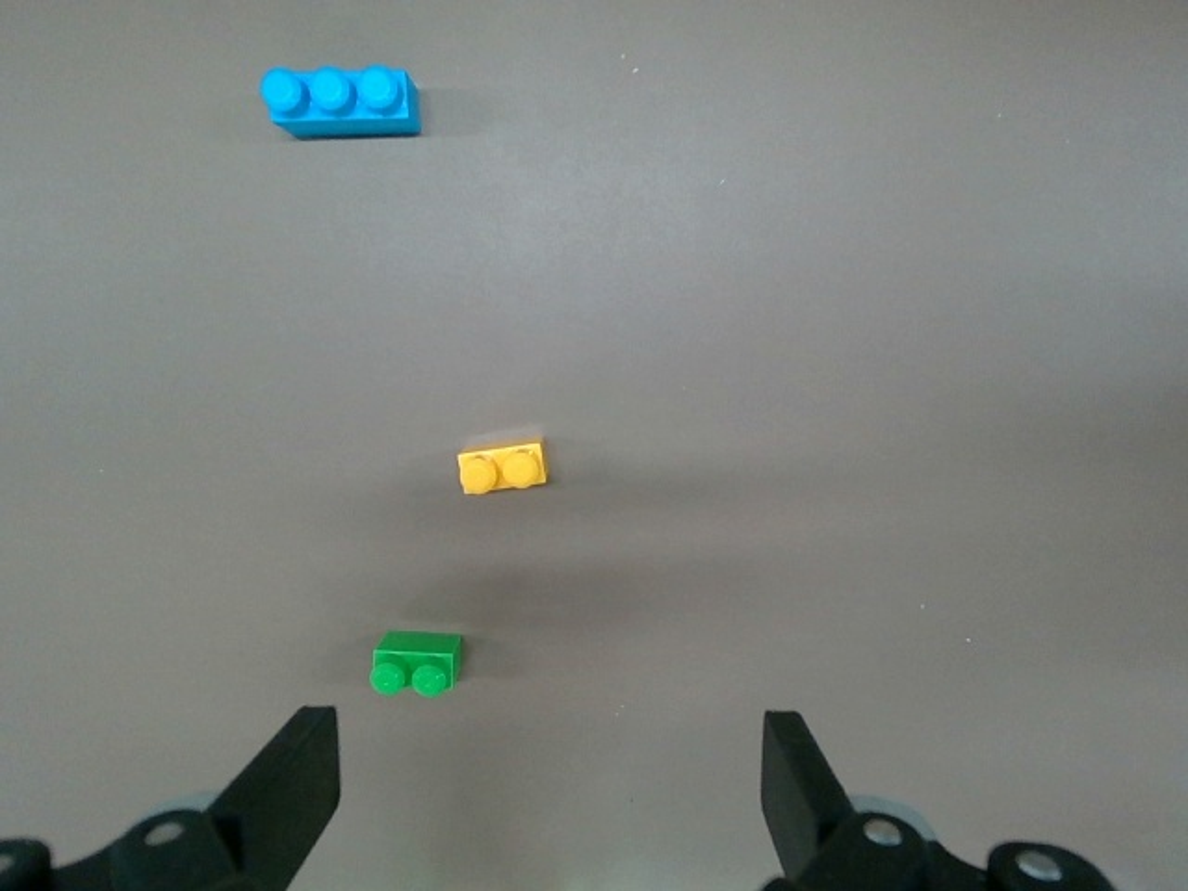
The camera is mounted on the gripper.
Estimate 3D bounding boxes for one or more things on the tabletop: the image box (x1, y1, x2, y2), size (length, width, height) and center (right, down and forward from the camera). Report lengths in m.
- blue toy brick: [260, 65, 421, 139]; [0.098, 0.038, 0.051]; [-0.171, -0.236, 0.502] m
- green toy brick: [371, 631, 462, 698]; [0.065, 0.031, 0.051]; [-0.139, 0.172, 0.572] m

